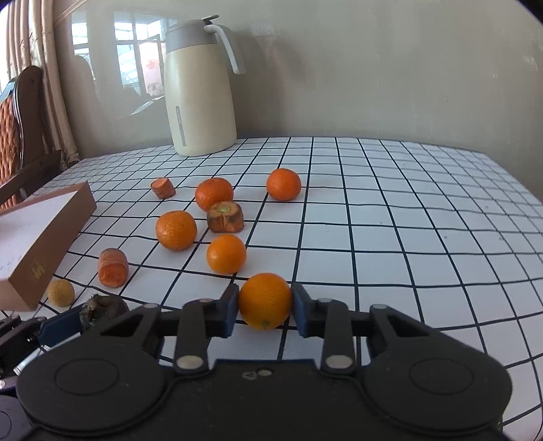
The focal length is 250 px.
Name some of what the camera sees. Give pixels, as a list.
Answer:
- wooden chair (24, 136)

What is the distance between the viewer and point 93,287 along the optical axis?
0.633 feet

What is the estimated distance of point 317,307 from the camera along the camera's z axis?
9.7 cm

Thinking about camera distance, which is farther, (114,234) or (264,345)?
(114,234)

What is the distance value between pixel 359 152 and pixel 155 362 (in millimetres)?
434

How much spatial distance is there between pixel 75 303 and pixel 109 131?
0.644m

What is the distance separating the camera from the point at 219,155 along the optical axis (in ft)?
1.485

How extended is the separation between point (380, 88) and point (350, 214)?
1.197 ft

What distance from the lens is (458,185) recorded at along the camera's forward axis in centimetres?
29.1

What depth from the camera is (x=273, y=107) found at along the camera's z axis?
1.666ft

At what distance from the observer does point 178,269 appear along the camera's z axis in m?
0.209

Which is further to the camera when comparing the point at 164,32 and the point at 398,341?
the point at 164,32

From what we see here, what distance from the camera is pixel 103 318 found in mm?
129

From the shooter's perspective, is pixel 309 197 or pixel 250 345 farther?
pixel 309 197

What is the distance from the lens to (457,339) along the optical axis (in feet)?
0.399

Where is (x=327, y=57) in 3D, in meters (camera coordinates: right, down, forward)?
(0.125, -0.357, 0.421)

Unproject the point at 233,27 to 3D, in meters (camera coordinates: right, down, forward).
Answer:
(-0.071, -0.440, 0.413)

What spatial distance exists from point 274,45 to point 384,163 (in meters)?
0.334
